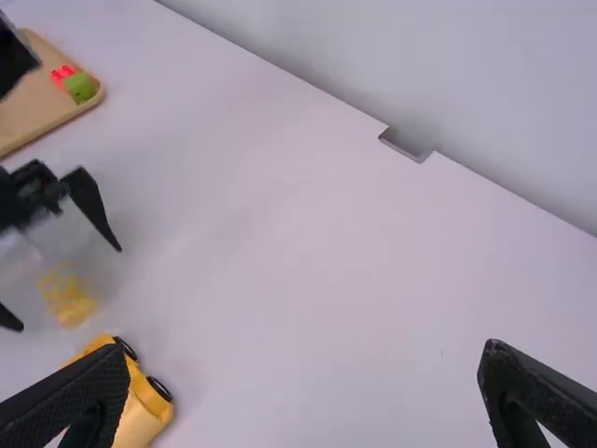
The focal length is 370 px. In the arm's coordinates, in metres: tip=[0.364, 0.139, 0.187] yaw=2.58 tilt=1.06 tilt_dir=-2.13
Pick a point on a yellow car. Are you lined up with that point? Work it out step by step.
Yellow car: pixel (147, 413)
Where the gripper would land, going straight down: (306, 440)
Offset right in the picture: about -0.115 m
Offset up in the picture: about 0.015 m
Picture right, in the arm's axes = (cos(yaw), sin(yaw)) = (cos(2.58), sin(2.58)) = (-0.846, 0.533)
Picture up, in the arm's axes = (-sin(yaw), cos(yaw)) = (-0.533, -0.846)
Move = offset right * picture right + offset up * picture up = -0.115 * (-0.846, 0.533) + 0.015 * (-0.533, -0.846) = (0.089, -0.074) m
Goal = tip + move = (0.364, 0.139) + (0.089, -0.074) = (0.453, 0.065) m
Distance to move = sqrt(0.089^2 + (-0.074)^2) = 0.116 m
Lined up (within 0.02 m)? 0.116 >= 0.02, so no
